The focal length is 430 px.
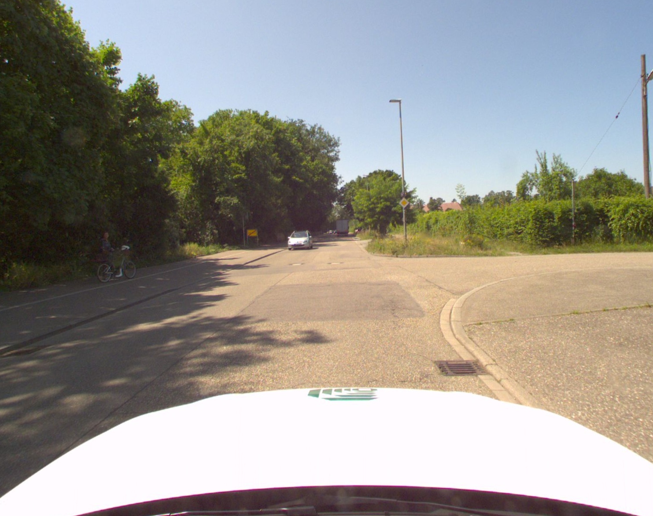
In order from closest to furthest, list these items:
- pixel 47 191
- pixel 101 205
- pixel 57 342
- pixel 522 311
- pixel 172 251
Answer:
pixel 522 311, pixel 57 342, pixel 47 191, pixel 101 205, pixel 172 251

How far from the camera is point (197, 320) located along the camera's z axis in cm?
780

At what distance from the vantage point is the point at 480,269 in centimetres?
1294

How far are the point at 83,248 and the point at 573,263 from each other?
1793 cm

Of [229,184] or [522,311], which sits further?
[229,184]

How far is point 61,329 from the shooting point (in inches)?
321

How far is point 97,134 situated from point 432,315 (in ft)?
47.1

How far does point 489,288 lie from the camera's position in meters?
9.07

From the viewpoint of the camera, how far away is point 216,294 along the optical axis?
11318 millimetres

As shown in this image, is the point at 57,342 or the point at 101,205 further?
the point at 101,205

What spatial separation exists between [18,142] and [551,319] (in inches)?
548

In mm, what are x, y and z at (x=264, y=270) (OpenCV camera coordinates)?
(-2544, 474, 17820)

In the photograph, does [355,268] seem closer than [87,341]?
No

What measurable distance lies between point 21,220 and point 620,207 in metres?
22.4

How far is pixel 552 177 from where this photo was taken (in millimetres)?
27825

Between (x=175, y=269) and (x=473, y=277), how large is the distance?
542 inches

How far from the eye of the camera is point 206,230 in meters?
38.5

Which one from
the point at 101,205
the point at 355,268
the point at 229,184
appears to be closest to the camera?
the point at 355,268

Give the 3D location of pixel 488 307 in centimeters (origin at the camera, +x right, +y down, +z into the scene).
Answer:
(278, 82, 731)

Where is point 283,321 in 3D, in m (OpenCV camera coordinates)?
(-0.71, 1.03, 7.26)

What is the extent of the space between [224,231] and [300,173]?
847 inches

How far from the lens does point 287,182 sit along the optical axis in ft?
185

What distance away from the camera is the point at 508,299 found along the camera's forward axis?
7756 mm
